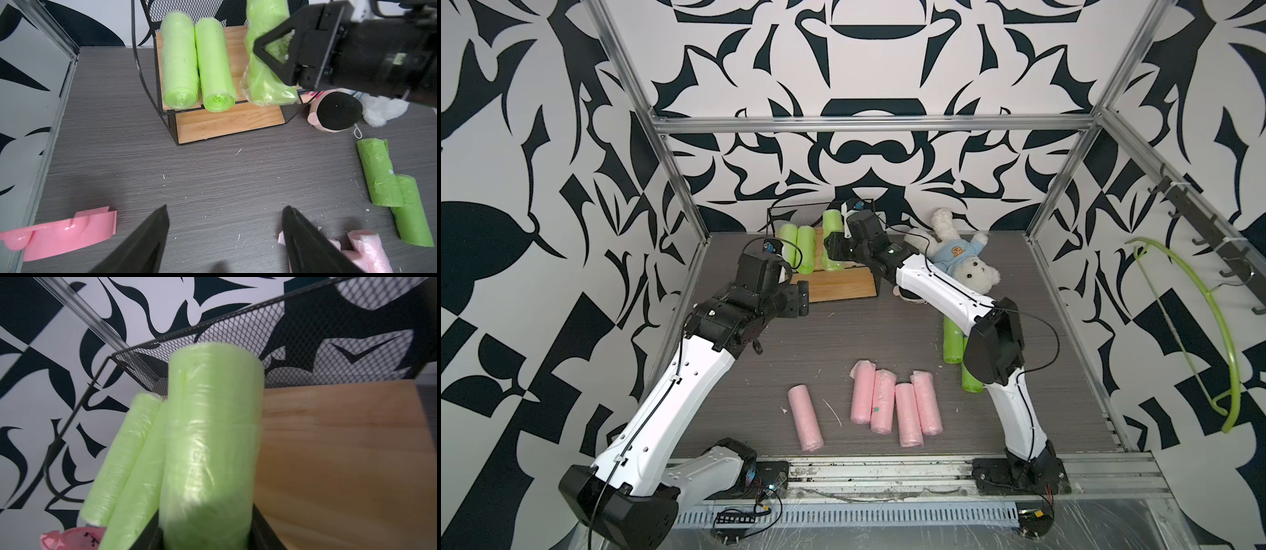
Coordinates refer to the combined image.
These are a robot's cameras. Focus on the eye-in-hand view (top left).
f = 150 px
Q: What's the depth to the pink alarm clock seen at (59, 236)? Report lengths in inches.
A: 8.2 inches.
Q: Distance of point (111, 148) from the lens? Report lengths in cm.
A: 36.1 centimetres.
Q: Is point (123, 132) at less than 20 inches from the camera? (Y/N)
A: Y.
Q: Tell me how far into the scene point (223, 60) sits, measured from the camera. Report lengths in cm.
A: 21.2 centimetres.
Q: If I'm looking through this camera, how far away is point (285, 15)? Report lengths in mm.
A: 201 millimetres.
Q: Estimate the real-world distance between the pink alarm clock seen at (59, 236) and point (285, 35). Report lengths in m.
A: 0.374 metres.
